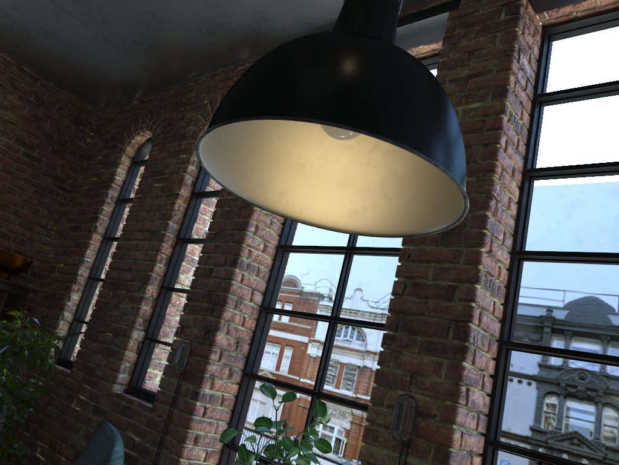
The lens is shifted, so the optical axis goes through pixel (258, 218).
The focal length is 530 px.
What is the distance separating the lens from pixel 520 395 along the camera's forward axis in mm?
1834

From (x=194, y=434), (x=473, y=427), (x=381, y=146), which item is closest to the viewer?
(x=381, y=146)

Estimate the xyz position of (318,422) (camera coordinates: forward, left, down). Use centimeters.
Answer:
(226, -26, 86)

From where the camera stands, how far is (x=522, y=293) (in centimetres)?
196

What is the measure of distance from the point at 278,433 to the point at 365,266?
2.79ft

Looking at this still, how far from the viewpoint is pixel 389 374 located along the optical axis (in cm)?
187

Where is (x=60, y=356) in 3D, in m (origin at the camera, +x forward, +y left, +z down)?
(3.70, 1.37, 0.96)

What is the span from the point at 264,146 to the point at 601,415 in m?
1.37

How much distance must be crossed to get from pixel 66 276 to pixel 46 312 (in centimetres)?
30

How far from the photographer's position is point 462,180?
0.90 m

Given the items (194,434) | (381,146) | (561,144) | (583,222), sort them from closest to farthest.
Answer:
(381,146), (583,222), (561,144), (194,434)

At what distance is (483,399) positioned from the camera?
1806 mm

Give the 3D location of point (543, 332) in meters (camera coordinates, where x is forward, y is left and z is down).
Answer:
(1.86, -0.99, 0.40)

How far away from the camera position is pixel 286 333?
2647 millimetres

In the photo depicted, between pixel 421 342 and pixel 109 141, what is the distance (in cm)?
323

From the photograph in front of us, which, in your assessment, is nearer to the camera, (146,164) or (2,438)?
(2,438)

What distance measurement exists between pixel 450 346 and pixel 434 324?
0.09m

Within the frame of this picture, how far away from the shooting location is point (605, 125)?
1.99m

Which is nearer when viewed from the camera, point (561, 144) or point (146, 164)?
point (561, 144)

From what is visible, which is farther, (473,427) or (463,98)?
(463,98)

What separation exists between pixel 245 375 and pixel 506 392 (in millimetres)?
1247

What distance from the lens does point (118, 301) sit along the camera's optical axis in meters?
3.29

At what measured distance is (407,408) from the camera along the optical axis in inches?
68.0
